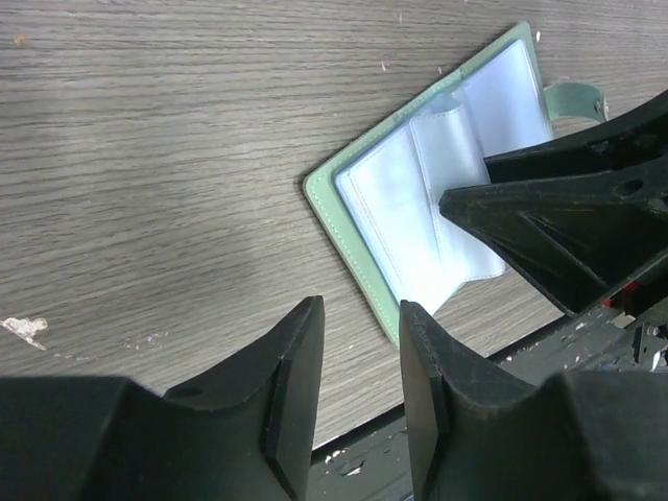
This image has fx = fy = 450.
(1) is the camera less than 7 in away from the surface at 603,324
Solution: No
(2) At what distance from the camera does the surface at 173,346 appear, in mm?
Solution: 174
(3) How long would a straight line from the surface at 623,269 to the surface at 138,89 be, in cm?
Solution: 19.0
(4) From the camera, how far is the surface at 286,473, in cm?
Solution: 8.1
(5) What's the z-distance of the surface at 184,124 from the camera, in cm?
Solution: 16.0
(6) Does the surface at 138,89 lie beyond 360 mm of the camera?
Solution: No
